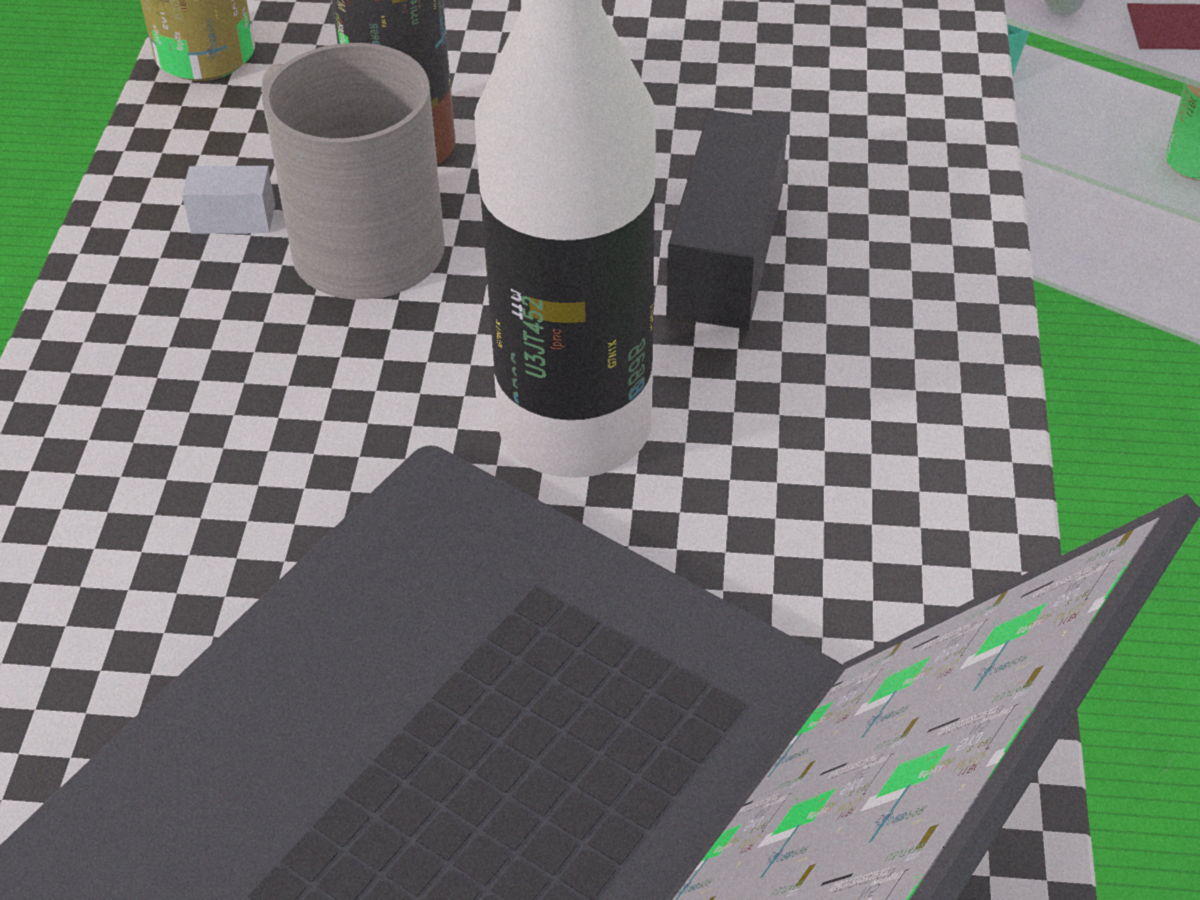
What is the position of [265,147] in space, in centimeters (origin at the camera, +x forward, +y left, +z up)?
(103.8, 19.4, 17.5)

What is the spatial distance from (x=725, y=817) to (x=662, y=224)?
0.382 metres

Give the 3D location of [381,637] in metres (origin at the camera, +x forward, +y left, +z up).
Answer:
(0.784, 0.096, -0.082)

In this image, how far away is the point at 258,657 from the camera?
777mm

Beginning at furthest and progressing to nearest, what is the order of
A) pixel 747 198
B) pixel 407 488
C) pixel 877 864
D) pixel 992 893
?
pixel 747 198
pixel 407 488
pixel 992 893
pixel 877 864

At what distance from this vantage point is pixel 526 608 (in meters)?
0.792

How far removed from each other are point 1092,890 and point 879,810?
6.96 inches

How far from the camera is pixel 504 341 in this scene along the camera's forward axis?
2.675 ft

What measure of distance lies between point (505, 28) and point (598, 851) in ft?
1.930

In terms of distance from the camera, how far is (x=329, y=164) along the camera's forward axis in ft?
2.898

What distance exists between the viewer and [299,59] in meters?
0.920

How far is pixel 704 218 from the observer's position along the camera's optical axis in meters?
0.912

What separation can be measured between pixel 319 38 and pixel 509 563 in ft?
1.475

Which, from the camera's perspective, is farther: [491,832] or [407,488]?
[407,488]

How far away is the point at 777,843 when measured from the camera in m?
0.639

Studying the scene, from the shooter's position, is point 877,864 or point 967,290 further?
point 967,290

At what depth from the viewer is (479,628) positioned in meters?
0.786
